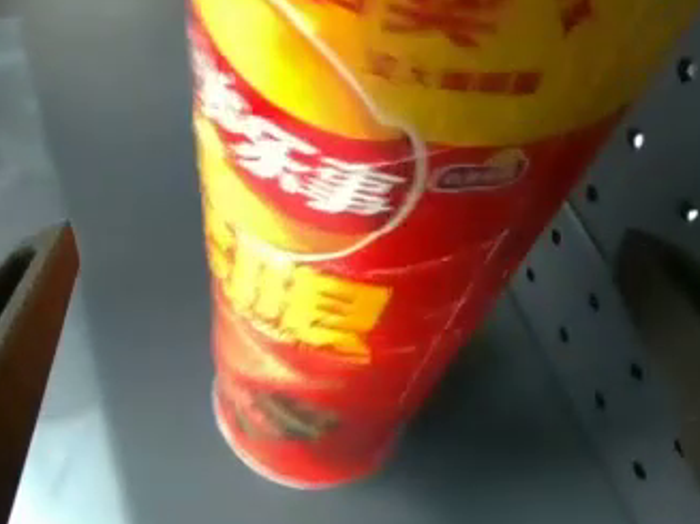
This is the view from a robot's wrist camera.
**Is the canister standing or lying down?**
The canister is standing upright.

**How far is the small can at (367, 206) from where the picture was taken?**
9.6 centimetres

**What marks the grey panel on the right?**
It has rows of small round holes.

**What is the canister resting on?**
a grey shelf-like surface

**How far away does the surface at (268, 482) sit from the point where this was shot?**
24.0 centimetres

